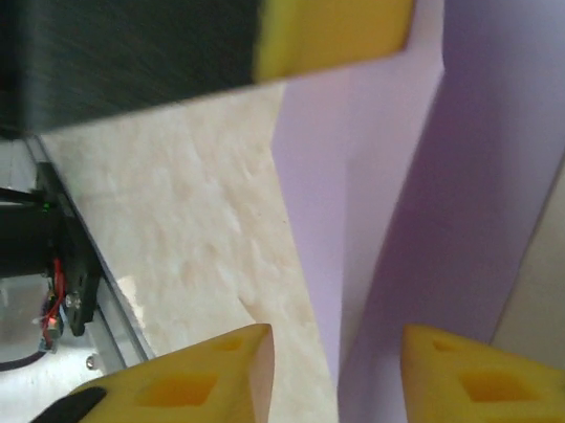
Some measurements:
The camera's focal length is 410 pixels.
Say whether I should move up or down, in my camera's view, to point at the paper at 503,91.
Up.
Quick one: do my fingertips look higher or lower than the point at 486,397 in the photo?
Higher.
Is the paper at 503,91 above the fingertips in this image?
Yes.
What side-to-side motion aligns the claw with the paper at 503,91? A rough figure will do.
4 cm right.
